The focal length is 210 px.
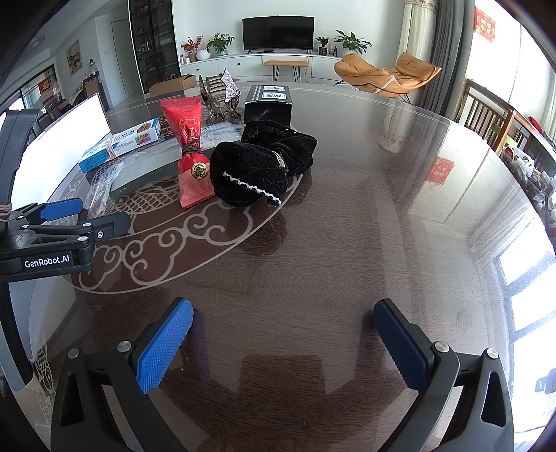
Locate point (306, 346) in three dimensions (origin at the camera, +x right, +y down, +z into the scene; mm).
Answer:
(13, 58, 106)

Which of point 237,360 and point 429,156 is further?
point 429,156

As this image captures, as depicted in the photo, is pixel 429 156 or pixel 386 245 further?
pixel 429 156

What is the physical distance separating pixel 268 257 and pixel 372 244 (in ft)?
0.25

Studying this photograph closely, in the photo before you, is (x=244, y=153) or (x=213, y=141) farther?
(x=213, y=141)

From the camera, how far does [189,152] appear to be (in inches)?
6.20

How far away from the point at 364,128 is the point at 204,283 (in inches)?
11.31

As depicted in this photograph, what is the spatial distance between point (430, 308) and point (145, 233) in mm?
224

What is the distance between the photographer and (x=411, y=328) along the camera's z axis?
7.6 centimetres

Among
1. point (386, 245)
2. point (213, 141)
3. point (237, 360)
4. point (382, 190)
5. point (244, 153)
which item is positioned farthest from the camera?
point (213, 141)

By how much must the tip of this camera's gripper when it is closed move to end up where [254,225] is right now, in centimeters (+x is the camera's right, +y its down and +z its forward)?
(-2.1, -4.7, 2.5)

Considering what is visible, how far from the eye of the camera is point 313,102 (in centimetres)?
32.3

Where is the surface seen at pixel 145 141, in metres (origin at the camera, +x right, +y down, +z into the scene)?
(-0.195, -0.141, 0.237)

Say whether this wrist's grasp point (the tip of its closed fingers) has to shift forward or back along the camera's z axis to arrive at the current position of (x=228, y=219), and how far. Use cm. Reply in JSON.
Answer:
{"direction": "forward", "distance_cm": 2.9}

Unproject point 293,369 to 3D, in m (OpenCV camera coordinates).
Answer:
(0.006, 0.069, 0.099)

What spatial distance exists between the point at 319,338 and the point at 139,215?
0.583ft

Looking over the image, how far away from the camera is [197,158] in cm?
15.8

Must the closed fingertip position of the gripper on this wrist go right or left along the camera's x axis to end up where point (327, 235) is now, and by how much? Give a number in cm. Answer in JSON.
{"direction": "right", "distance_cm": 3.2}

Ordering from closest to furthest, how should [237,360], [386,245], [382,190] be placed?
[237,360] → [386,245] → [382,190]

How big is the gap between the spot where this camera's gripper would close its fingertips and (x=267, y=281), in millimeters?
15

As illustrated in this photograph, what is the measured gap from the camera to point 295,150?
0.529 ft

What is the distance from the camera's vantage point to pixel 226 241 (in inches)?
5.78

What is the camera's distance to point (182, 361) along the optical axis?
98mm

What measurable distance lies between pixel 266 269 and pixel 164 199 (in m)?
0.12

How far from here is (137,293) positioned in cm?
12.1

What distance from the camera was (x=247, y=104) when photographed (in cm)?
22.2
